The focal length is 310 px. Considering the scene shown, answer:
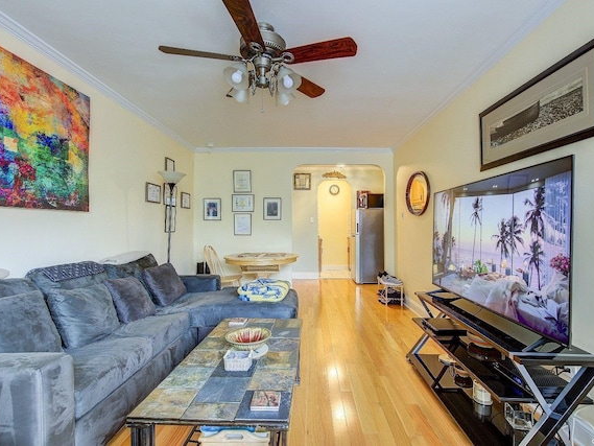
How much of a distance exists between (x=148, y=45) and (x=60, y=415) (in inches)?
88.3

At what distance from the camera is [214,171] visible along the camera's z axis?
16.9 ft

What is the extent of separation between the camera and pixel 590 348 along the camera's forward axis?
151 cm

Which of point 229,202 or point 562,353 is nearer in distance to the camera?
point 562,353

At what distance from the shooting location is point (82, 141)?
8.59ft

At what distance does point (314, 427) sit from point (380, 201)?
5043mm

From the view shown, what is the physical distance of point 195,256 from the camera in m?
5.16

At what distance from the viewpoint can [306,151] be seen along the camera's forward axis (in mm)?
5013

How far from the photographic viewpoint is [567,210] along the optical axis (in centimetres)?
131

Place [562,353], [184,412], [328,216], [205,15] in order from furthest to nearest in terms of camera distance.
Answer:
1. [328,216]
2. [205,15]
3. [562,353]
4. [184,412]

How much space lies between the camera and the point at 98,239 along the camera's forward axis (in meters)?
2.84

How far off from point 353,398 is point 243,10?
2321mm

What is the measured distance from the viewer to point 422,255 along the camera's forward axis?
378 centimetres

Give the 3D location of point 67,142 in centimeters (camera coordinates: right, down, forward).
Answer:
(-180, -63, 245)

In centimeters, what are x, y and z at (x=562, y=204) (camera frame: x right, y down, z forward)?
(119, -8, 134)

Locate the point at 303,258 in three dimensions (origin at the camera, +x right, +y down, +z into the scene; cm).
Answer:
(15, 81, 696)

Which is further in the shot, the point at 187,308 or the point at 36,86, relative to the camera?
the point at 187,308

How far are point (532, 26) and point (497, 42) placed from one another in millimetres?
233

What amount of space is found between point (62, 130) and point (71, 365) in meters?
1.88

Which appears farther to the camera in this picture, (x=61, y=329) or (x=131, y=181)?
(x=131, y=181)

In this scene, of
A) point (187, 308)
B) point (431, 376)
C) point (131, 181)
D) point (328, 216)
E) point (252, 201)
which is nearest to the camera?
point (431, 376)

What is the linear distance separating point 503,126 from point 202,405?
8.28 feet

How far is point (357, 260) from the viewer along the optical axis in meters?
6.20
